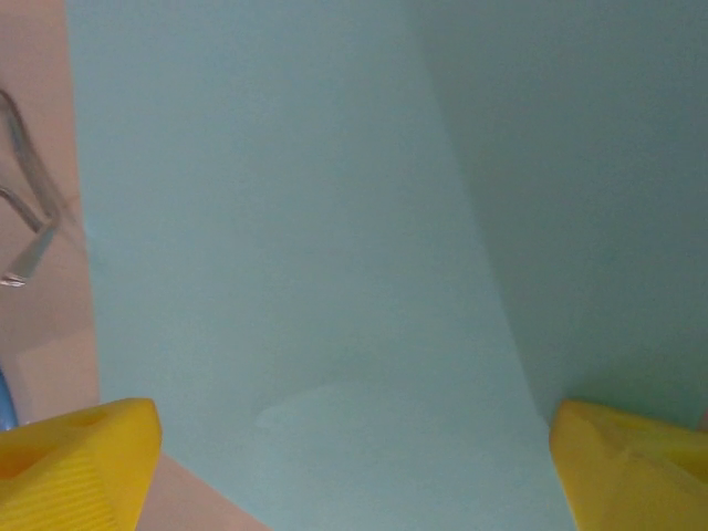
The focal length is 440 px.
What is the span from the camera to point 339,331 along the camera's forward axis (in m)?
0.118

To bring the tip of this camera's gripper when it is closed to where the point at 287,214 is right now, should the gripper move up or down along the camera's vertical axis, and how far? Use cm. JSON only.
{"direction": "up", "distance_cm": 4.7}

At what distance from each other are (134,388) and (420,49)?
169 mm

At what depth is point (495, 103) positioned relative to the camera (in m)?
0.084

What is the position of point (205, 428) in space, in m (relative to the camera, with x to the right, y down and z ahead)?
(-0.055, 0.061, 0.162)

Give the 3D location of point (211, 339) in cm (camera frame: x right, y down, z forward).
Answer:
(-4.7, 2.5, 14.6)

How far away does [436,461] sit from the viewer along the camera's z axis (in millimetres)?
113

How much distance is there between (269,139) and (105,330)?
0.121 meters

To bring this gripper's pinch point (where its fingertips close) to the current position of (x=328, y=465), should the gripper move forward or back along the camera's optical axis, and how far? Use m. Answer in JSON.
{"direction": "forward", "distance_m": 0.039}

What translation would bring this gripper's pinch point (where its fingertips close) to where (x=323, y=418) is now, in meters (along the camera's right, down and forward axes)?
(-0.010, 0.012, 0.035)

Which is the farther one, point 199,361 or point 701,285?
point 199,361

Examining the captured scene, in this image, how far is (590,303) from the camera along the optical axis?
0.278 ft

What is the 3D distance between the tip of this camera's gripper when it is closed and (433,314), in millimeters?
30

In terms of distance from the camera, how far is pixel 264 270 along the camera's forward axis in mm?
126

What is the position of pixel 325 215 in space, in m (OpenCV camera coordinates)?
(-0.007, -0.013, 0.111)

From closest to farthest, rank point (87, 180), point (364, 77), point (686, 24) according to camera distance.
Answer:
point (686, 24) → point (364, 77) → point (87, 180)

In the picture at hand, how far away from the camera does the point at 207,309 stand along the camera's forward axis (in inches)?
5.65

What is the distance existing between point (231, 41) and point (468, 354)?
98 millimetres

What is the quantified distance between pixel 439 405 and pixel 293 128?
0.078 meters

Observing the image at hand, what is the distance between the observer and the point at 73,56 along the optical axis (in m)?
0.146

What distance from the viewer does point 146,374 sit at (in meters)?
0.173

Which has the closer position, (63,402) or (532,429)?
(532,429)

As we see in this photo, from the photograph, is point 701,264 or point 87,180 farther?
point 87,180

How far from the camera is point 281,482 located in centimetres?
14.7

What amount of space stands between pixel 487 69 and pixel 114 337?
0.170m

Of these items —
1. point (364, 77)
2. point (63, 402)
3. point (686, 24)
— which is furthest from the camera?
point (63, 402)

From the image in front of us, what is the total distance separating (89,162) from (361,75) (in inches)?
4.51
